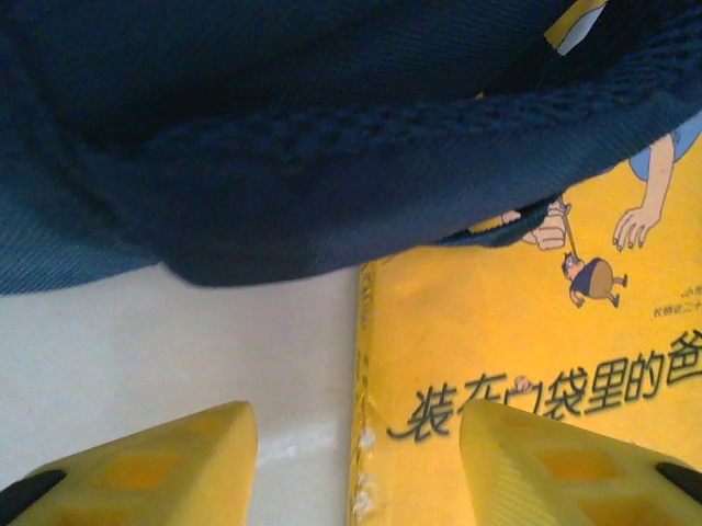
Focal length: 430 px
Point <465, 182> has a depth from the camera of 7 cm.
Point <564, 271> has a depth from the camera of 13 cm.
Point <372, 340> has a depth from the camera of 12 cm.
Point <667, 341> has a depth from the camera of 15 cm.
